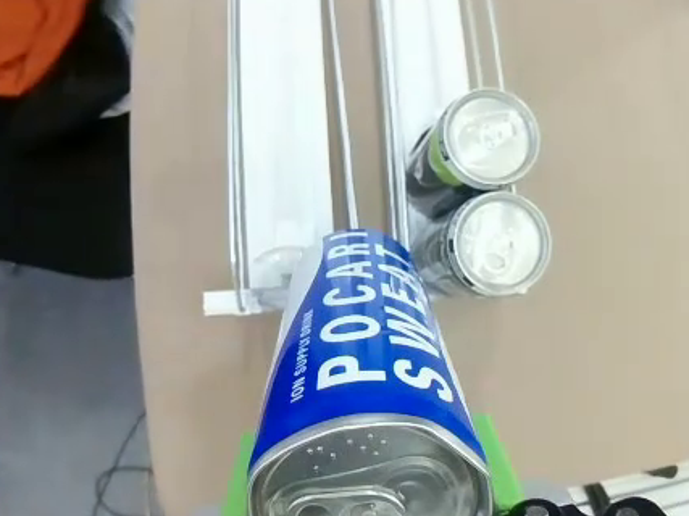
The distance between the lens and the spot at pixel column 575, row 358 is 445 millimetres.
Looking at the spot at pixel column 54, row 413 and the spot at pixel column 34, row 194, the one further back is the spot at pixel column 54, row 413.
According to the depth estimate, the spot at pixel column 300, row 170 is 438 millimetres from the camera.
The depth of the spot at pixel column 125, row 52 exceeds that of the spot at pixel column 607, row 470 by 422 millimetres.
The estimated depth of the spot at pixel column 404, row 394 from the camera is 115 millimetres.
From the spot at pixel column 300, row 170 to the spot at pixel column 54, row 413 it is 1185 millimetres.
